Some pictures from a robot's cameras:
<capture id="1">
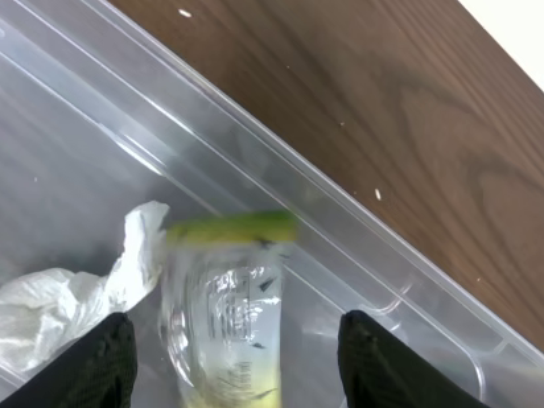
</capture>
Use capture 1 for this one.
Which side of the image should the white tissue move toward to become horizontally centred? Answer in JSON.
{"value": "right"}

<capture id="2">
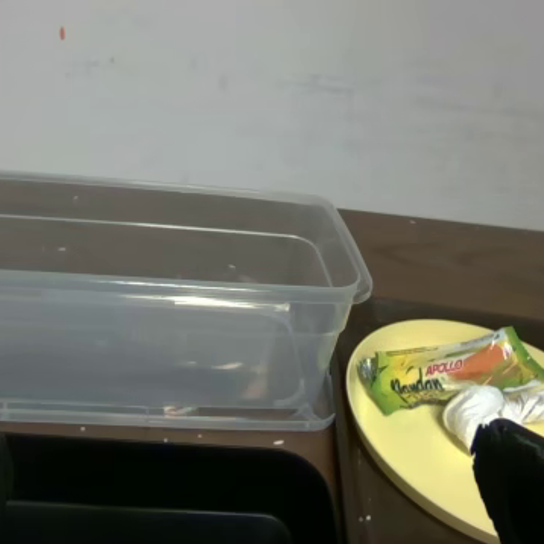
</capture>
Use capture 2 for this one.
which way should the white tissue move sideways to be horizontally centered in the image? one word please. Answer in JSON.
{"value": "left"}

